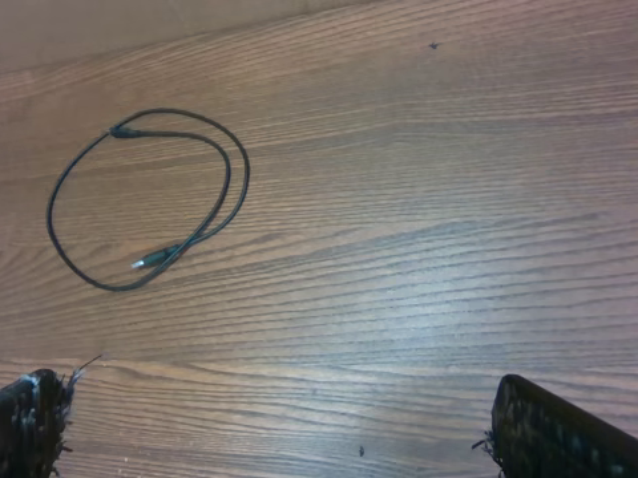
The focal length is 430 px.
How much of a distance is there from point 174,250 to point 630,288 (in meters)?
0.38

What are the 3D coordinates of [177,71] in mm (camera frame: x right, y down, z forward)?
(-166, -197, 491)

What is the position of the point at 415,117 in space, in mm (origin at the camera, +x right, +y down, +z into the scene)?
(90, -115, 414)

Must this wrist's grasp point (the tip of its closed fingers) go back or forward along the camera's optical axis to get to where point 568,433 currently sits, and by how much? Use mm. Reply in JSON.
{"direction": "back", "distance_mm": 20}

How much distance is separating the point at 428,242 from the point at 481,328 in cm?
8.1

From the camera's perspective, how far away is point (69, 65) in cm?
53.2

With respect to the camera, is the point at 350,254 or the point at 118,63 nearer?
the point at 350,254

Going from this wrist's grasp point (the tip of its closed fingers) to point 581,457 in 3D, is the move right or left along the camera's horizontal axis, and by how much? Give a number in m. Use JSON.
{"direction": "right", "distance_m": 0.049}

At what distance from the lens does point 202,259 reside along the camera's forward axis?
0.41 m

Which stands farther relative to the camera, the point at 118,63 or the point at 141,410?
the point at 118,63

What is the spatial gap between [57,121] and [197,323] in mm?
327

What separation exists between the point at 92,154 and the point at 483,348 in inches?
17.82

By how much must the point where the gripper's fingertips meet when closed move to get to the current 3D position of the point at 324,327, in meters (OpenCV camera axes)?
(0.012, 0.042, 0.278)

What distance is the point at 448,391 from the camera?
341mm

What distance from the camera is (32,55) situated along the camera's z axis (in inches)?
20.71

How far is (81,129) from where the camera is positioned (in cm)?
49.5

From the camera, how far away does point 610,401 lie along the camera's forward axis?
0.32 meters

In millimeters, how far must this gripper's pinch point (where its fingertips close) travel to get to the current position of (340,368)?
277

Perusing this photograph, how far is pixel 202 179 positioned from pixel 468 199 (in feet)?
0.85

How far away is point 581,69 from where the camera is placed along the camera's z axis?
397 millimetres

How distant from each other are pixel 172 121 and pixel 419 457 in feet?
1.33

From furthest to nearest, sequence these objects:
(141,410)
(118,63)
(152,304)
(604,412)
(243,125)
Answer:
(118,63)
(243,125)
(152,304)
(141,410)
(604,412)

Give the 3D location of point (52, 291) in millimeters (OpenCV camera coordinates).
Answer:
(-284, 56, 437)

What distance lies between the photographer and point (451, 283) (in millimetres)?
364

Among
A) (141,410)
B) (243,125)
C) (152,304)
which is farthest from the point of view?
(243,125)

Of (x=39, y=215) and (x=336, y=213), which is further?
(x=39, y=215)

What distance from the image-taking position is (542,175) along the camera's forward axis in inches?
14.82
